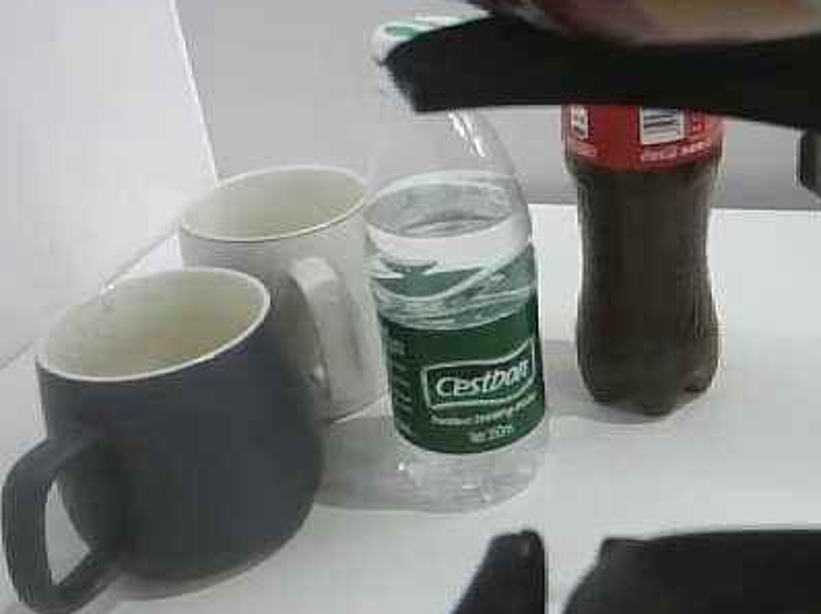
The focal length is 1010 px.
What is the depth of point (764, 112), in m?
0.160
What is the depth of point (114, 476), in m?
0.332
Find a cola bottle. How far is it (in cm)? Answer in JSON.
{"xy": [644, 256], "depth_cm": 39.9}
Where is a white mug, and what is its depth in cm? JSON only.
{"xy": [287, 268], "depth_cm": 40.6}
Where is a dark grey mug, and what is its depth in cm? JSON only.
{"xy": [166, 433], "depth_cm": 32.9}
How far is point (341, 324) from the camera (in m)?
0.405
